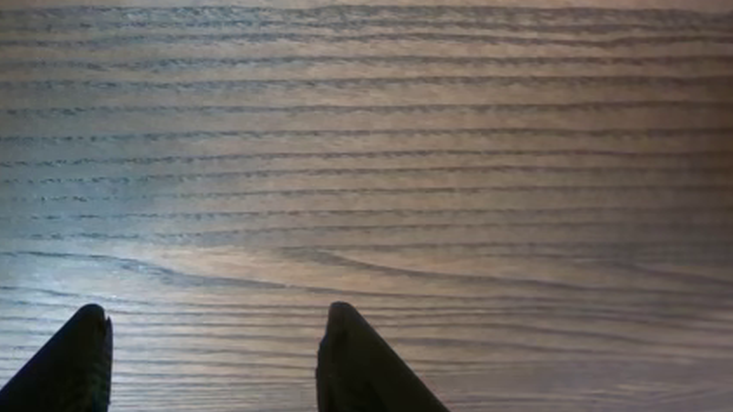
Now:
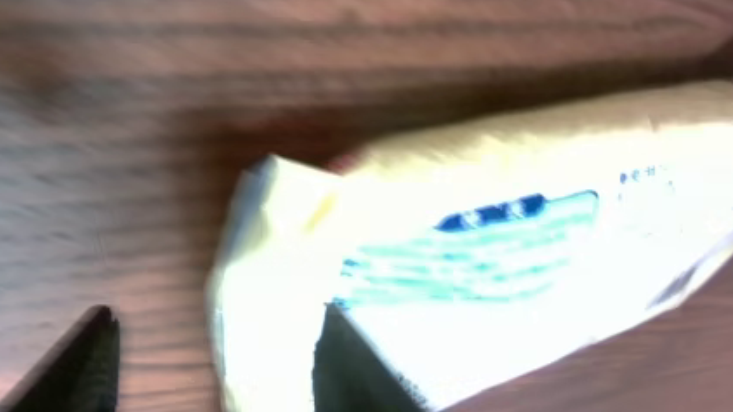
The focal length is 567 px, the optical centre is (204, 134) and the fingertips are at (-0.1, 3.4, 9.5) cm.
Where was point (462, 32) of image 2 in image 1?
out of view
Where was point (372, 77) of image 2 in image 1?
[555, 14]
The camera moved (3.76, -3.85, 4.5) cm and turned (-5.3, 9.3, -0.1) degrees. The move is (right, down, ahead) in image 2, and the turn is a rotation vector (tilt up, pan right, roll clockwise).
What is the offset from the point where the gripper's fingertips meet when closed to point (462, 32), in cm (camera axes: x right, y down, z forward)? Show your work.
In image 1: out of view, so can't triangulate
Estimated depth ≈ 13.8 cm
Right of the camera = (x - centre x) × depth / focal length = (462 - 204) × 13.8 / 567 = 6.3 cm
Down from the camera = (y - centre y) × depth / focal length = (32 - 134) × 13.8 / 567 = -2.5 cm
Offset = (right, down, depth) - fingertips = (6.3, -2.5, 13.8) - (-0.1, 3.4, 9.5) = (6.4, -5.9, 4.3) cm
Would closing now pinch that exact spot? no
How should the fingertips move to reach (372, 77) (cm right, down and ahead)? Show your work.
In image 1: (555, 14)
Lens distortion: small
With the camera's turn undone = (555, 14) rotated by (5.3, -9.3, 0.1) degrees = (445, -29)
Parallax in y = -29 - 77 = -106 px
Pixels from centre = -29 - 134 = -163 px
Depth = (focal length × move down - pixels from centre × move ahead) / parallax = (567 × (-3.85) - (-163) × 4.5) / (-106) = (-2182.95 - (-733.5)) / (-106) = -1449.45 / (-106) = 13.7 cm
Right of the camera = (x - centre x) × depth / focal length = (372 - 204) × 13.7 / 567 = 4.1 cm
Down from the camera = (y - centre y) × depth / focal length = (77 - 134) × 13.7 / 567 = -1.4 cm
Offset = (right, down, depth) - fingertips = (4.1, -1.4, 13.7) - (-0.1, 3.4, 9.5) = (4.2, -4.8, 4.2) cm
Would closing now pinch that exact spot? no
